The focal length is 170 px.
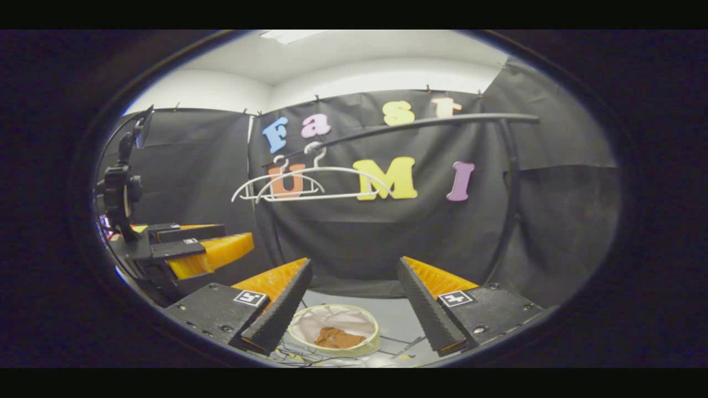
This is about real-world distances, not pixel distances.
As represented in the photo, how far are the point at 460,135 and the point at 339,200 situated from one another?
910 mm

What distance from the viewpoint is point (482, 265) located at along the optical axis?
3.011 ft

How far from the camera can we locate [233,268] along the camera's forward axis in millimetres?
905

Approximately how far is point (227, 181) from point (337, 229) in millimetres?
866

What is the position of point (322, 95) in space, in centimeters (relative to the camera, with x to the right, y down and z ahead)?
(-23.1, -96.3, 89.5)

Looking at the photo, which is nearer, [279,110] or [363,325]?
[363,325]

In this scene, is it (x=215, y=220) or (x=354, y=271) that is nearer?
(x=215, y=220)

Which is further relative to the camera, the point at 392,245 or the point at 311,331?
the point at 392,245

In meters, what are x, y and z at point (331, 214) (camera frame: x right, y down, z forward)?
(-0.148, 0.014, 1.083)

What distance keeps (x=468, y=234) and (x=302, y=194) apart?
3.806 feet

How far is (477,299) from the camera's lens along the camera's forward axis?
0.06 meters

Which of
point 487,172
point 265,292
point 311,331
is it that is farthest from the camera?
point 487,172

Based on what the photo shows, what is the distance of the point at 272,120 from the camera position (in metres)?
0.98

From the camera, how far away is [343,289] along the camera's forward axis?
3.707ft

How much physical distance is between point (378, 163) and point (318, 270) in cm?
96.7

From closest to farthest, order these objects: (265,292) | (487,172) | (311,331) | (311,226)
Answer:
(265,292) → (311,331) → (487,172) → (311,226)

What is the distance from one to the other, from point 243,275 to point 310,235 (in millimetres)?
672

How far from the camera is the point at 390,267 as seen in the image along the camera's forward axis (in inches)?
43.65

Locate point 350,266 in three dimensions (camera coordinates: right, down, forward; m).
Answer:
(-0.029, 0.440, 1.156)

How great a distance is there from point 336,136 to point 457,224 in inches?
38.52

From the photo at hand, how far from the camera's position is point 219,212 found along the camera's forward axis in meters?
0.82

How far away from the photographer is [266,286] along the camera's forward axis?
9.3 centimetres

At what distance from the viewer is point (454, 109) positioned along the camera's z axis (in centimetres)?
66.7
